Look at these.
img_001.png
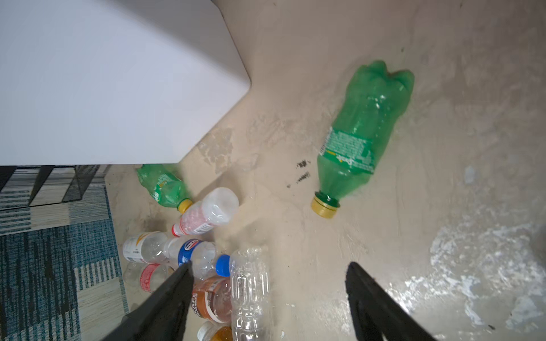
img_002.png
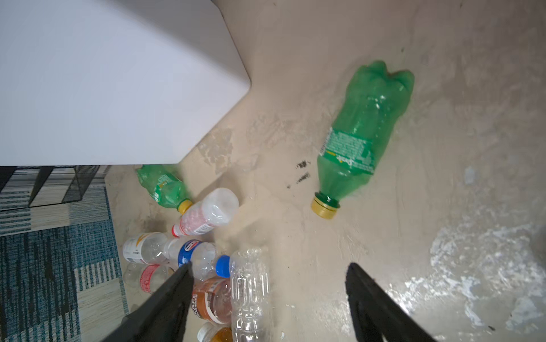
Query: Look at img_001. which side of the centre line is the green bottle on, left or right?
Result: right
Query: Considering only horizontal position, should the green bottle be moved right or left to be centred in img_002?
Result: left
